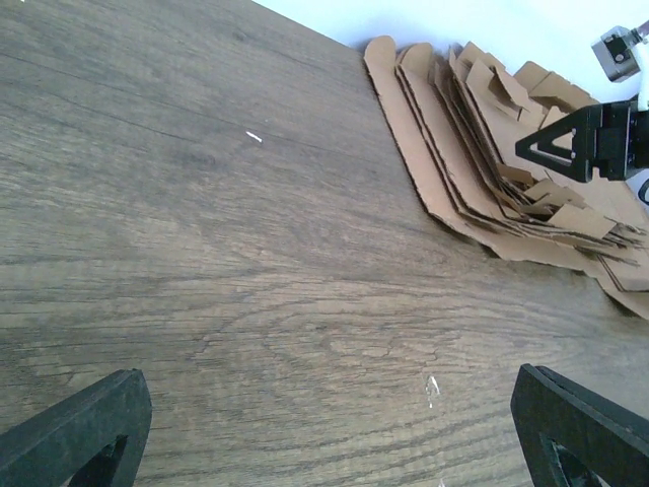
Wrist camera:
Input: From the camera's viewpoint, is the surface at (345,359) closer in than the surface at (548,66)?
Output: yes
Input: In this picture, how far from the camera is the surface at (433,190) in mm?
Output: ~420 mm
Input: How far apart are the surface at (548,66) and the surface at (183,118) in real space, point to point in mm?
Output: ~651 mm
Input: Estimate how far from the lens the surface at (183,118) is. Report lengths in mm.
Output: ~293 mm
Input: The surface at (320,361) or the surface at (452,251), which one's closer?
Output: the surface at (320,361)
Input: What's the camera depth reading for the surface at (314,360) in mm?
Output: ~239 mm
